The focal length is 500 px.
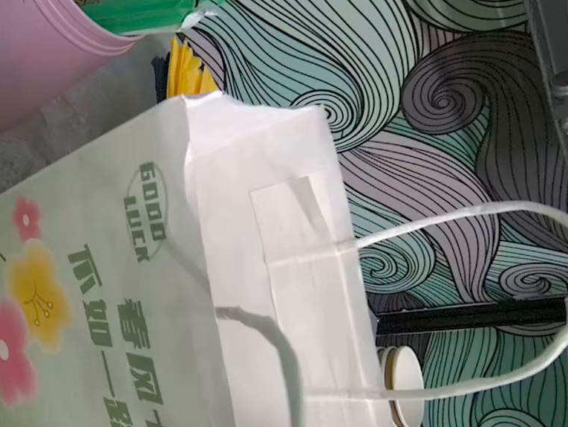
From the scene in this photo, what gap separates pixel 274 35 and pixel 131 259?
564 millimetres

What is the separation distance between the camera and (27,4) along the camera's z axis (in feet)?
0.95

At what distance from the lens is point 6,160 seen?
389mm

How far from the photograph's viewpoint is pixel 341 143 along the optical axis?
2.708 ft

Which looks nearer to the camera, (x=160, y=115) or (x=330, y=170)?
(x=160, y=115)

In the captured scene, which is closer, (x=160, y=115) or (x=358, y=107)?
(x=160, y=115)

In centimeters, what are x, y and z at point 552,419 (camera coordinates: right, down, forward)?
(40.0, 30.8, 91.3)

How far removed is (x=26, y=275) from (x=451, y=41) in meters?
0.60

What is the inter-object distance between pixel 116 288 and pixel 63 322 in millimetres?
47

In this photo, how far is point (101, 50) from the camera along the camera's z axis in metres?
0.32

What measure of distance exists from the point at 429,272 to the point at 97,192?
2.926 ft

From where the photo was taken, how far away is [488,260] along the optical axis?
3.194 feet

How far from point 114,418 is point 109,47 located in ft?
0.74

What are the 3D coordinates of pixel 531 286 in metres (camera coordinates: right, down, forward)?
(0.392, 0.124, 1.001)

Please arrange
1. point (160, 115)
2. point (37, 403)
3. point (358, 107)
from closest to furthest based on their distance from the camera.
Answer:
point (160, 115)
point (37, 403)
point (358, 107)

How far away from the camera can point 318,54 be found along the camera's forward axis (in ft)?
2.37

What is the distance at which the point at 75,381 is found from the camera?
216 millimetres

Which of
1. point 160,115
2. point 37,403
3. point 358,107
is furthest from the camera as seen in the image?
point 358,107

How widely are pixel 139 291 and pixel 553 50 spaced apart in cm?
44.7

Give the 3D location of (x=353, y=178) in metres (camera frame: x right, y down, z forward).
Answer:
(0.096, -0.046, 0.873)

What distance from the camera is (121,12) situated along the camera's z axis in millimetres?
309

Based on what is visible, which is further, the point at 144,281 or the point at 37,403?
the point at 37,403

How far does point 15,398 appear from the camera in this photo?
253mm
